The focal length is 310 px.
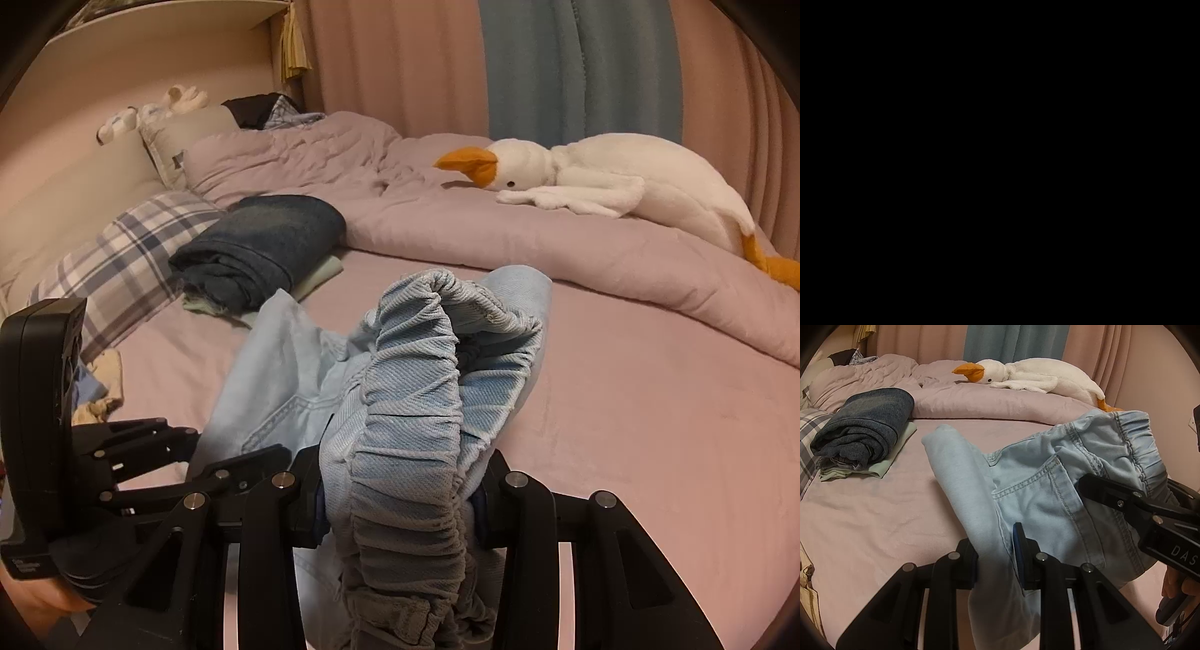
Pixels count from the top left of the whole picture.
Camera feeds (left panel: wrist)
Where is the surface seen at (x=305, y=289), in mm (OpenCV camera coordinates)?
(-125, -68, 405)

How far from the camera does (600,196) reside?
15.27 inches

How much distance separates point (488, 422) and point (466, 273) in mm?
334

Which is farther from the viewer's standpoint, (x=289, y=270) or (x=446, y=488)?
(x=289, y=270)

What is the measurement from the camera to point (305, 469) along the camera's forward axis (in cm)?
8.7

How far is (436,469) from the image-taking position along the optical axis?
0.242 ft

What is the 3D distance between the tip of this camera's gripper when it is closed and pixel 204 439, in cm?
11.1

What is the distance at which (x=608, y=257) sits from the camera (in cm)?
31.8

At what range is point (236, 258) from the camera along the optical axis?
327mm

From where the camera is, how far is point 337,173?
707 mm

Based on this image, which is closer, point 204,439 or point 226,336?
point 204,439

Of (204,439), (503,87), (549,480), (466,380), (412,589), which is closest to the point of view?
(412,589)

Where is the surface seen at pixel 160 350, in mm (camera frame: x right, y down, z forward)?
(-338, 15, 347)

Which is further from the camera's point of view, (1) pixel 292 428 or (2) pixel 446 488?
(1) pixel 292 428

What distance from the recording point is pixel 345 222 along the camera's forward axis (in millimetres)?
459

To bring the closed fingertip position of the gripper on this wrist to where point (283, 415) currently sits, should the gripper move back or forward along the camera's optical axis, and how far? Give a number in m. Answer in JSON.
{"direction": "forward", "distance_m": 0.053}

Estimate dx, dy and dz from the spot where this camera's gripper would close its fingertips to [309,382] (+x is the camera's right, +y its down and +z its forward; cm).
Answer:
(-6.0, -0.8, 7.2)

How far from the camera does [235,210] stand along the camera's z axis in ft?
1.376

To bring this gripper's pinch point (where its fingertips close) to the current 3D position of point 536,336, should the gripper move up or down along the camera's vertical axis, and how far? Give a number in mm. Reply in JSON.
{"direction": "up", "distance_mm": 38}

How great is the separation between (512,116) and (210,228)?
1030 mm

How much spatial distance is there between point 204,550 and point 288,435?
12.8 cm

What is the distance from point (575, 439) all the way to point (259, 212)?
47.6 centimetres

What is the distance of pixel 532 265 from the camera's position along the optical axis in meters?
0.369

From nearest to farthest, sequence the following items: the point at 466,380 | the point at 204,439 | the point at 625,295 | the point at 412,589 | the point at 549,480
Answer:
the point at 412,589
the point at 466,380
the point at 204,439
the point at 549,480
the point at 625,295

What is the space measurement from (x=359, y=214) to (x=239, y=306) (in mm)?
234

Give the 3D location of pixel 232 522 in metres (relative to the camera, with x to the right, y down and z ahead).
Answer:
(-0.045, 0.050, 0.065)

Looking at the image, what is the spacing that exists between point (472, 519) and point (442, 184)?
635 millimetres
